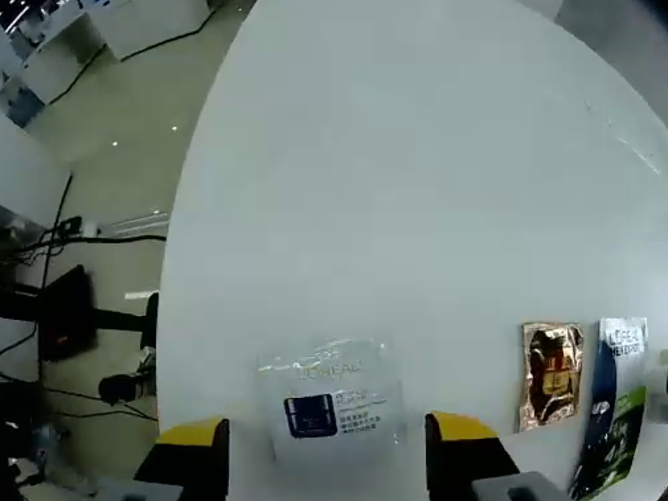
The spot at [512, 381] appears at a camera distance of 4.7 in.
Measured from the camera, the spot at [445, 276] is 5.4 in away.
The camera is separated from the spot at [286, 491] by 3.9 in.
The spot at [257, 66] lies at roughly 7.5 in from the camera.
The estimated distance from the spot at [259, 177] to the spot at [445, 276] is 4.5 in.
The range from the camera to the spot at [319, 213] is 5.7 in.
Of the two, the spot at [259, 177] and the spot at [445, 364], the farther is the spot at [259, 177].
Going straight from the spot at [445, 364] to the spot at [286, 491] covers 4.1 in.
